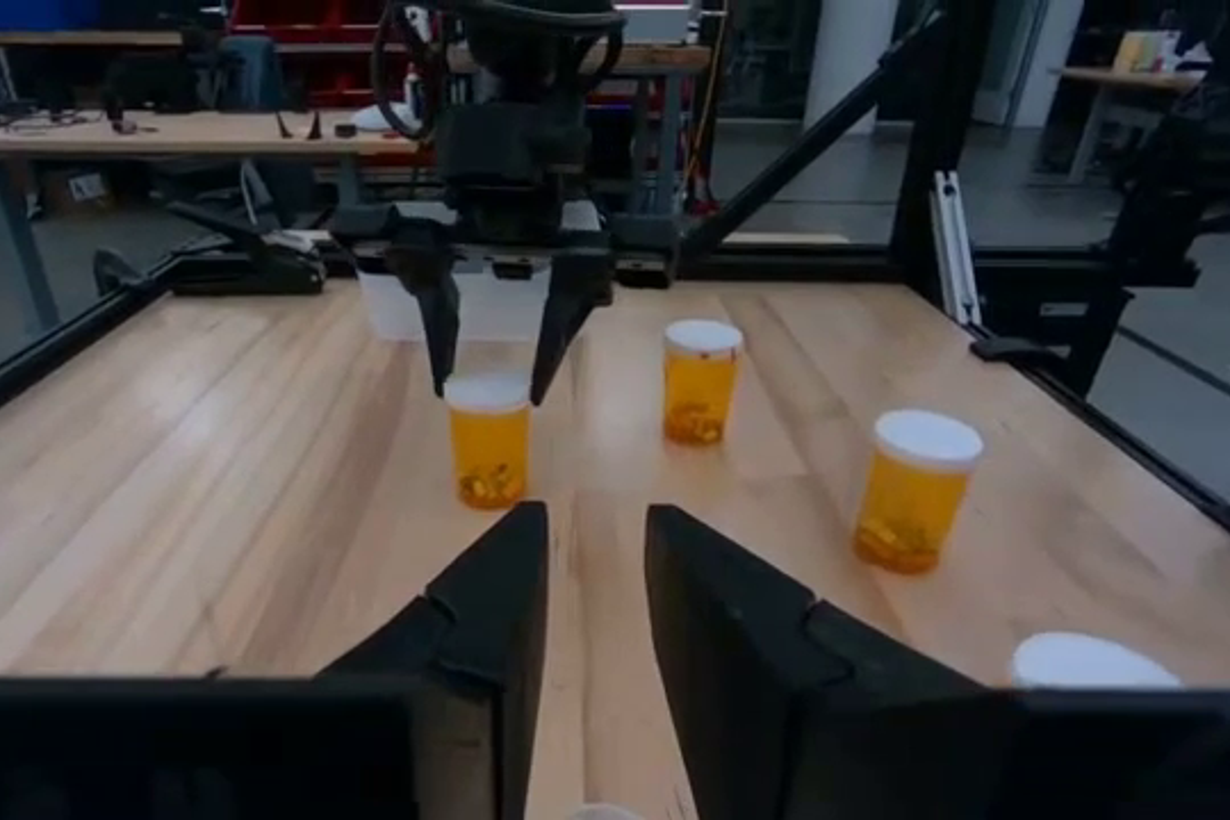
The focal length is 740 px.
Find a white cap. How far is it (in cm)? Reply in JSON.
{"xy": [1062, 659], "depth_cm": 21.8}
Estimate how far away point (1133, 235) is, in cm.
68.7
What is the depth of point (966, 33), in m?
0.617
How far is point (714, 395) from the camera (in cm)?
43.7
